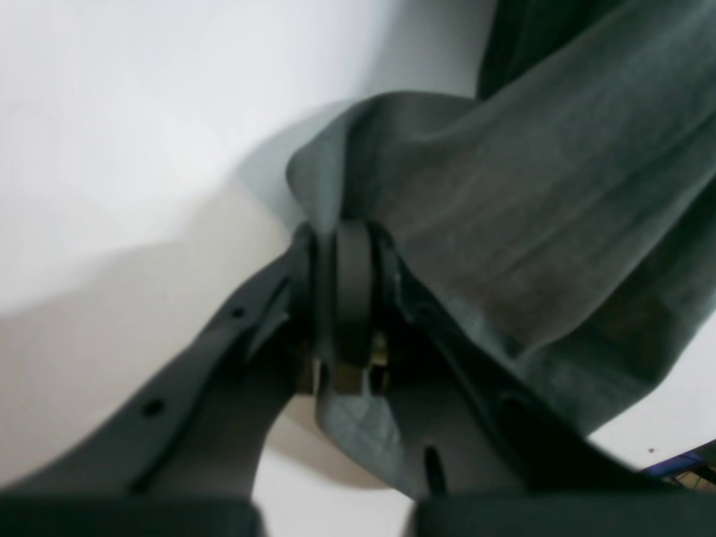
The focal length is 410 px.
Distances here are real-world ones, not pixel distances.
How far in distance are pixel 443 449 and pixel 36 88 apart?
0.122 metres

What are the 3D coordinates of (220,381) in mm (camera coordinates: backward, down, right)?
(-67, 19, -23)

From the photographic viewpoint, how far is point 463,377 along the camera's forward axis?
0.069 m

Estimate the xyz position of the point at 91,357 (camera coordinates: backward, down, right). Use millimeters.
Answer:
(-112, 26, -77)

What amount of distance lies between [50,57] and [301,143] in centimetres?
6.4

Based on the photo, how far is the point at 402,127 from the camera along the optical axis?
0.120 meters

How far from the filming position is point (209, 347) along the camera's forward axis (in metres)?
0.074

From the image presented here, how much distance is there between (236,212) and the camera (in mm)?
116

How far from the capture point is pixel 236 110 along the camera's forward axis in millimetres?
110

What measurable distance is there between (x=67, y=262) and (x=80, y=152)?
2.9 cm

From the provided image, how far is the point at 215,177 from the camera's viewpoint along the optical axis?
0.112m

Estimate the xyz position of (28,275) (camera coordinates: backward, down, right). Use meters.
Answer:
(-0.103, 0.002, -0.087)

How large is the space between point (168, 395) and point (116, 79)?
0.272 ft

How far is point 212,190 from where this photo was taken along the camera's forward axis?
113 mm

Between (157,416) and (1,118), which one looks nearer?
(157,416)

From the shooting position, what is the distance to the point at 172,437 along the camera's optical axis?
5.5 centimetres

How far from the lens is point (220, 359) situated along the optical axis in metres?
0.071

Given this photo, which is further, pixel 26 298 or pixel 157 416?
pixel 26 298
